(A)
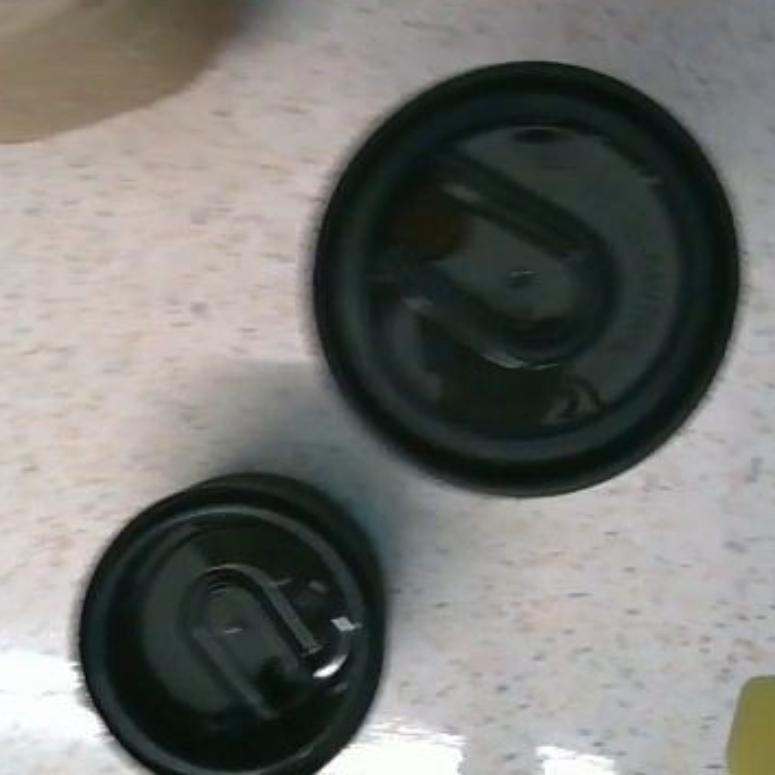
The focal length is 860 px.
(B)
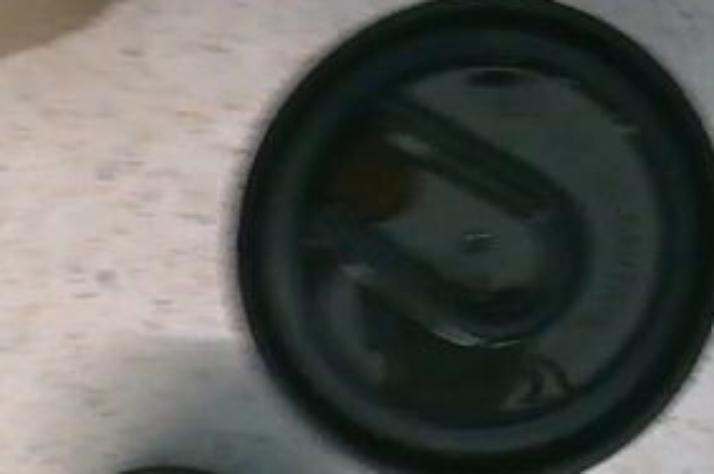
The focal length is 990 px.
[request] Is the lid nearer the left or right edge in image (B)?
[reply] right
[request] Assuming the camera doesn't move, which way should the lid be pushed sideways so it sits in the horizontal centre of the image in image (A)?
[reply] left
